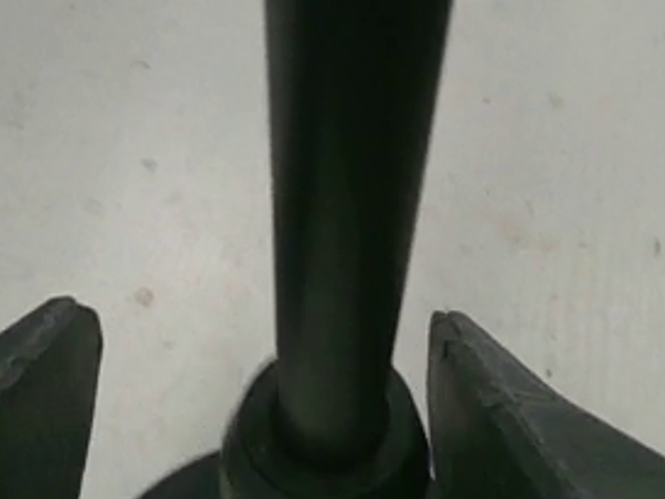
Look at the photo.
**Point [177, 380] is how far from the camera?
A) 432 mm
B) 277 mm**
B) 277 mm

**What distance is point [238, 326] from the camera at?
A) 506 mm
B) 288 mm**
B) 288 mm

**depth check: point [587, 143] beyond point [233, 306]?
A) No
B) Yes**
B) Yes

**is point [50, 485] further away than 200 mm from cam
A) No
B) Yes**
A) No

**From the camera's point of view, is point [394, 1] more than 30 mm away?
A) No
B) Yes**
B) Yes

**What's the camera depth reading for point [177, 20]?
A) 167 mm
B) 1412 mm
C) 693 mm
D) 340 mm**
D) 340 mm

